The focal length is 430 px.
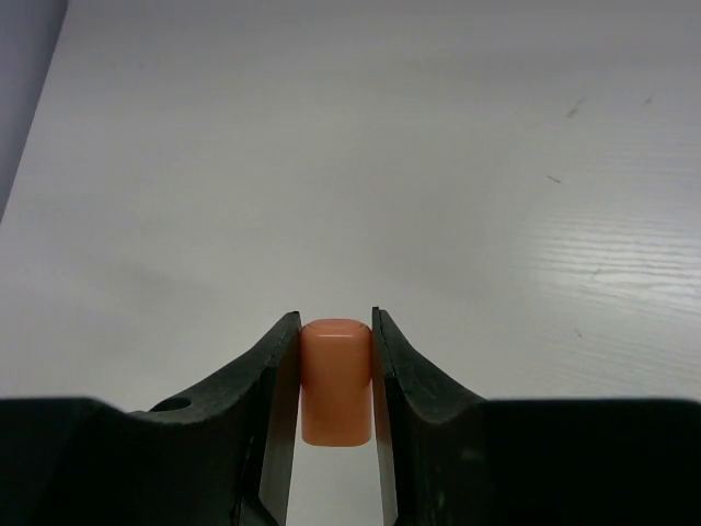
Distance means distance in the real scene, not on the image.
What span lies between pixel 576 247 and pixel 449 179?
10.0 cm

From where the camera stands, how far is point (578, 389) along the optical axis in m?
0.268

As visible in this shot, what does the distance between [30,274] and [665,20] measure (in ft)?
2.142

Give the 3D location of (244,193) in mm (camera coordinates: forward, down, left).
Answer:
(400, -67, 100)

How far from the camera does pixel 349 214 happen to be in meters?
0.353

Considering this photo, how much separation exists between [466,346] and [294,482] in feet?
0.554

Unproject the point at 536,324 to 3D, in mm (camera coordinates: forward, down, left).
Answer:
(284, 39, -121)

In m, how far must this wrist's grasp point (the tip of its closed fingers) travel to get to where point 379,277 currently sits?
0.186

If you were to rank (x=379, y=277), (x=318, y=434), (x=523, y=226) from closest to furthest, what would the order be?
(x=318, y=434) → (x=523, y=226) → (x=379, y=277)

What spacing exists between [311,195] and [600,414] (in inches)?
13.77

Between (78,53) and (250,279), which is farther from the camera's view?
(78,53)

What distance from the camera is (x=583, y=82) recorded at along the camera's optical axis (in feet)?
0.982

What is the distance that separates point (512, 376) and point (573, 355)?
40 millimetres

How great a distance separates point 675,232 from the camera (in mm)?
262

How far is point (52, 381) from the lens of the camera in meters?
0.459

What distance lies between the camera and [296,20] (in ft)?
1.360

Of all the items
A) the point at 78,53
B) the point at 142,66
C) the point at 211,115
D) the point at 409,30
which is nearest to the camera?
the point at 409,30

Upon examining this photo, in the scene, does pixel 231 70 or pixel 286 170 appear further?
pixel 231 70

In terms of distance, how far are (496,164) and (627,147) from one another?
0.270ft

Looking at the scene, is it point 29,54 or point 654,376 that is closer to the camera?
point 654,376

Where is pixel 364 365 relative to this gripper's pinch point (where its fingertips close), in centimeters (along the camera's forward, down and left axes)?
(-1.2, 1.2, -0.9)

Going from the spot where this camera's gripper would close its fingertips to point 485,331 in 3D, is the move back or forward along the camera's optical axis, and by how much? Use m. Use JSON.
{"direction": "forward", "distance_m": 0.147}

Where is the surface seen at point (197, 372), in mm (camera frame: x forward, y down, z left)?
(386, 95, 139)

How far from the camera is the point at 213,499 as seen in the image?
0.197ft

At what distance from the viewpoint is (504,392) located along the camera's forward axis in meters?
0.285

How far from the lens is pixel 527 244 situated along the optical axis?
29.5 centimetres

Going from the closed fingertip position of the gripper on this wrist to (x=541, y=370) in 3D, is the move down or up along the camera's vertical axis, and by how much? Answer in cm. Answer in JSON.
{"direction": "down", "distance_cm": 4.8}
